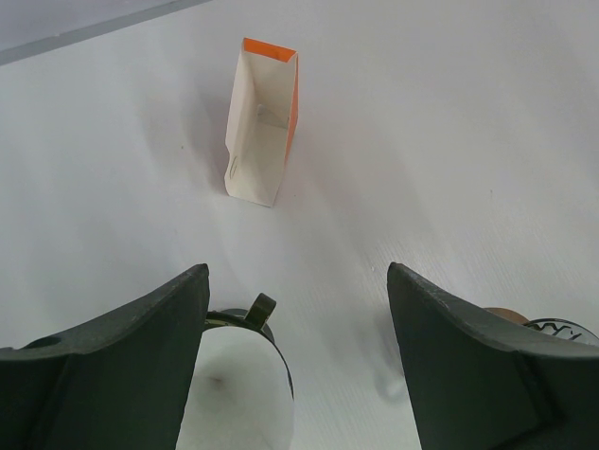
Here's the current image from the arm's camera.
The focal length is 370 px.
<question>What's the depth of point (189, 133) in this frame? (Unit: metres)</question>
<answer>0.460</answer>
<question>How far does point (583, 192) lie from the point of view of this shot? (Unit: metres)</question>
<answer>0.490</answer>
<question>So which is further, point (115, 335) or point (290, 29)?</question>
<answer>point (290, 29)</answer>
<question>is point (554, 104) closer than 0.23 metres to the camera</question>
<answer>No.</answer>
